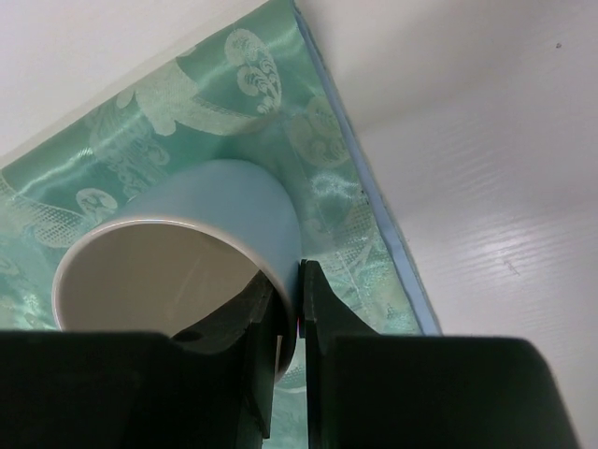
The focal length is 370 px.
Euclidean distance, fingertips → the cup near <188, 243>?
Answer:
6.3 centimeters
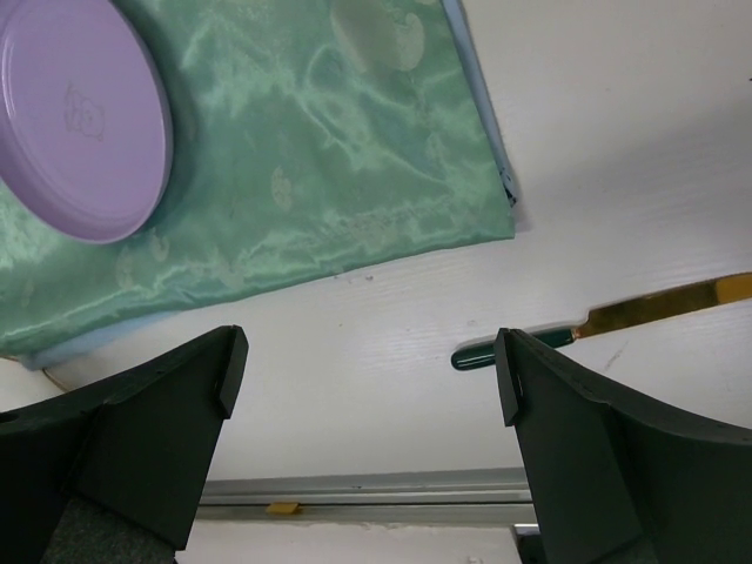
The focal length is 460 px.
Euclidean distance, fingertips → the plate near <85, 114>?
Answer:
34.4 centimeters
